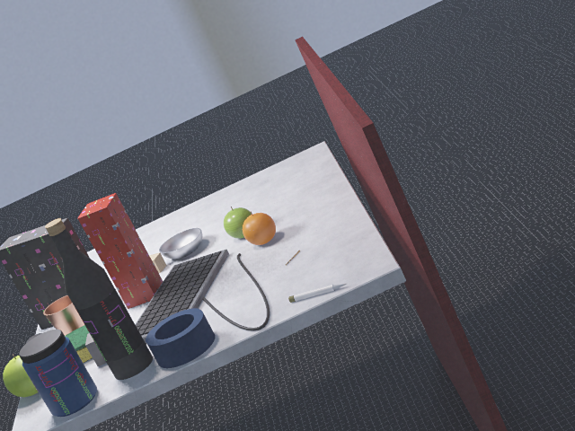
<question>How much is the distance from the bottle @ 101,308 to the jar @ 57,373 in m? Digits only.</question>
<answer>0.13</answer>
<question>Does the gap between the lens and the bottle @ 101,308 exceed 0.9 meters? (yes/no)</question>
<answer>yes</answer>
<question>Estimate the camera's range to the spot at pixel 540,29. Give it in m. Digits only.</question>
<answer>5.12</answer>
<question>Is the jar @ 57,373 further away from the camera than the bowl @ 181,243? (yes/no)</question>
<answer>no</answer>
